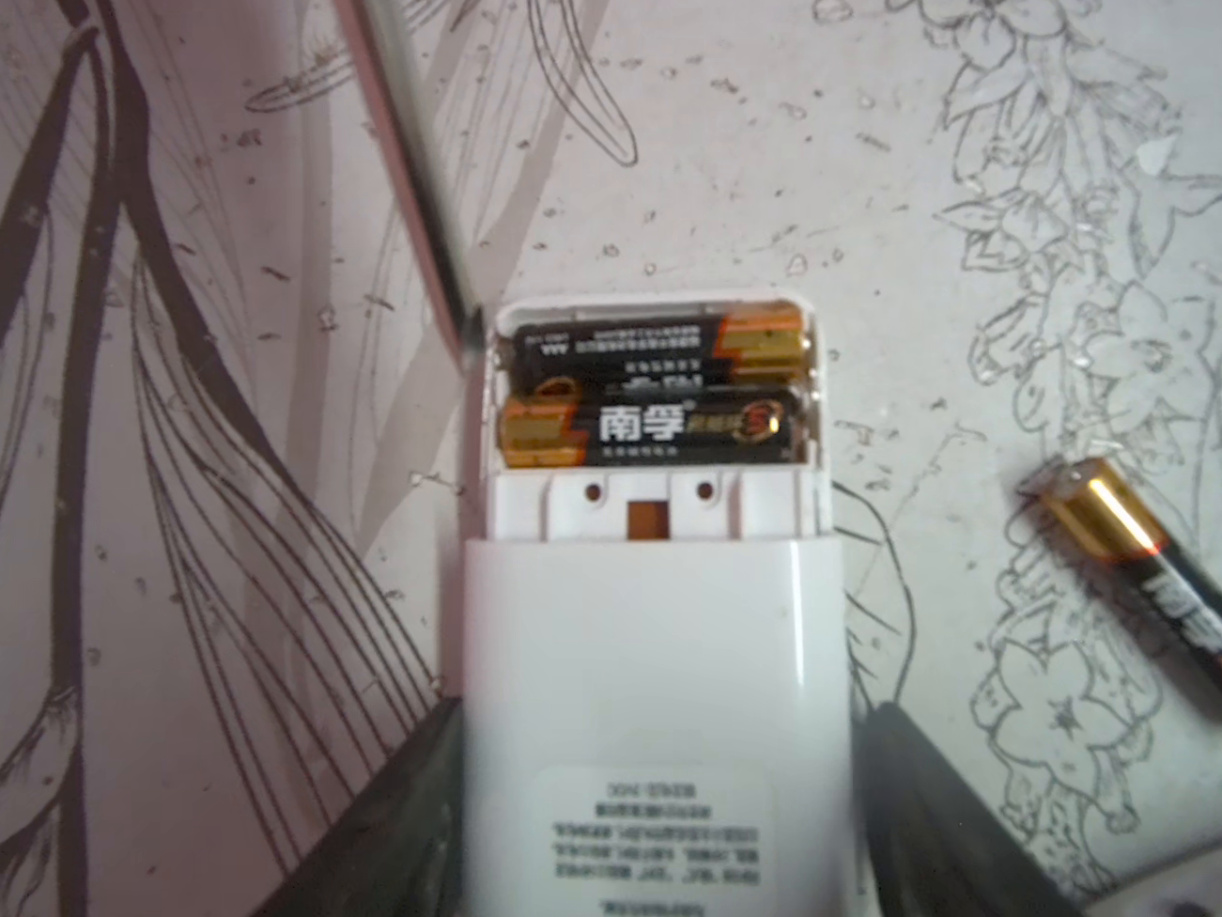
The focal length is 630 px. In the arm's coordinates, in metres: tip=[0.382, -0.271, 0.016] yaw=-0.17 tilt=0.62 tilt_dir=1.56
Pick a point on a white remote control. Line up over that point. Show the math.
White remote control: pixel (650, 657)
Spot straight below the gripper: (661, 744)
Gap right in the picture ~ 0.001 m
Gap up in the picture ~ 0.014 m
Picture right, in the arm's axes = (cos(yaw), sin(yaw)) = (cos(-0.17), sin(-0.17)) = (0.986, -0.169)
Picture up, in the arm's axes = (-sin(yaw), cos(yaw)) = (0.169, 0.986)
Move = gap right * picture right + gap up * picture up = 0.001 * (0.986, -0.169) + 0.014 * (0.169, 0.986) = (0.003, 0.014) m
Goal = tip + move = (0.382, -0.271) + (0.003, 0.014) = (0.385, -0.257) m
Distance to move = sqrt(0.003**2 + 0.014**2) = 0.014 m
Lined up before the move (within 0.02 m)? 0.014 < 0.02, so yes
